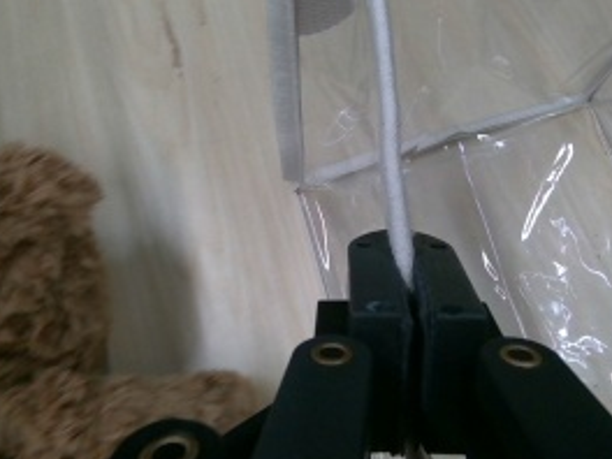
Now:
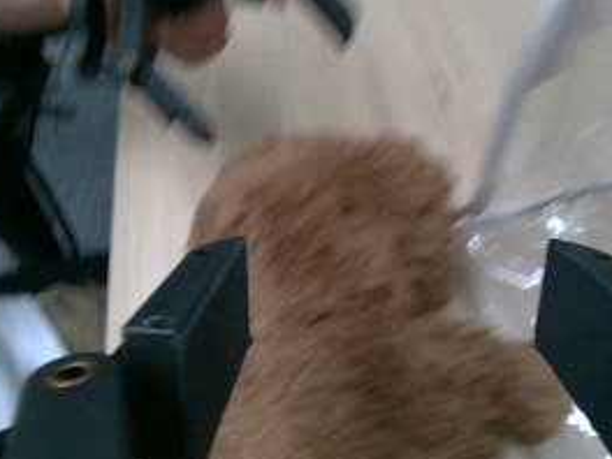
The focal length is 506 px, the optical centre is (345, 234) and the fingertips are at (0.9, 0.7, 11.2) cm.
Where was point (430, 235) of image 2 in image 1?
[20, 287]
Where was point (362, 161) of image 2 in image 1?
out of view
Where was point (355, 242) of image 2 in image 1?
out of view
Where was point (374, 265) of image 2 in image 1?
out of view
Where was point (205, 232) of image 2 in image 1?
out of view
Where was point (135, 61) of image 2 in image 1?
out of view
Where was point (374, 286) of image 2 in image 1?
out of view
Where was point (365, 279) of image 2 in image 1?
out of view
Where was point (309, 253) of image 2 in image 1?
out of view
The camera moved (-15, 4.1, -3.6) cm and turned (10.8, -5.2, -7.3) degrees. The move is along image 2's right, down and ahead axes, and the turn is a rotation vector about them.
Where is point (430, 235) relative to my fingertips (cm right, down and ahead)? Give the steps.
Same point in image 1: (20, 287)
Lens distortion: small
With the camera's turn undone = (20, 287) rotated by (-10.8, 5.2, 7.3) degrees = (63, 342)
Parallax in x = 63 − 430 = -367 px
Pixels from centre = 63 − 345 = -282 px
Depth = (focal length × move right − pixels from centre × move ahead) / parallax = (506 × (-15) − (-282) × (-3.6)) / (-367) = (-7590 − 1015.2) / (-367) = -8605.2 / (-367) = 23.4 cm
Right of the camera = (x − centre x) × depth / focal length = (430 − 345) × 23.4 / 506 = 3.9 cm
Down from the camera = (y − centre y) × depth / focal length = (235 − 234) × 23.4 / 506 = 0.0 cm
From the fingertips = (right, down, depth) − fingertips = (3.9, 0.0, 23.4) − (0.9, 0.7, 11.2) = (3.0, -0.7, 12.2) cm
Would the fingertips close on that exact spot? no
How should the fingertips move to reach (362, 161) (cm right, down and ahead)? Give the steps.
Same point in image 1: out of view, so can't triangulate
Depth ≈ 23.8 cm
Right of the camera = (x − centre x) × depth / focal length = (362 − 345) × 23.8 / 506 = 0.8 cm
Down from the camera = (y − centre y) × depth / focal length = (161 − 234) × 23.8 / 506 = -3.4 cm
From the fingertips = (right, down, depth) − fingertips = (0.8, -3.4, 23.8) − (0.9, 0.7, 11.2) = (-0.1, -4.1, 12.6) cm
Would the fingertips close on that exact spot? no
